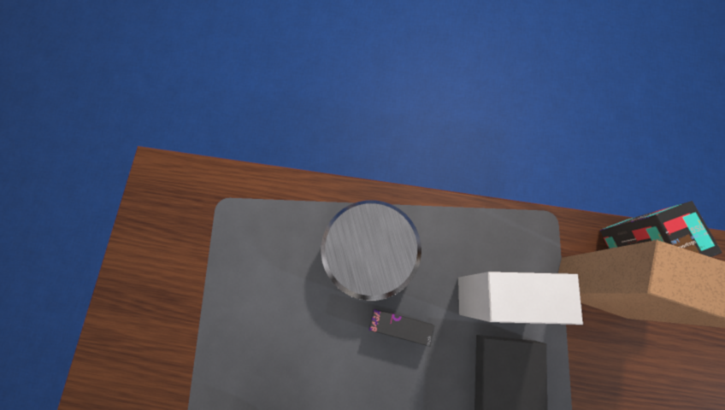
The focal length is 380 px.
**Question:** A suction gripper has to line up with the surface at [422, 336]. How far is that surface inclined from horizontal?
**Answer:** 0°

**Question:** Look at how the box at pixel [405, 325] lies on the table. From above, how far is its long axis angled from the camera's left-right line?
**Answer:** 14°

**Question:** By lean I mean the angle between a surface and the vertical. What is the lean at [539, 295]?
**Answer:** 90°

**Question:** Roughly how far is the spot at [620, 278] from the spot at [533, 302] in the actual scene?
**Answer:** 6.1 cm

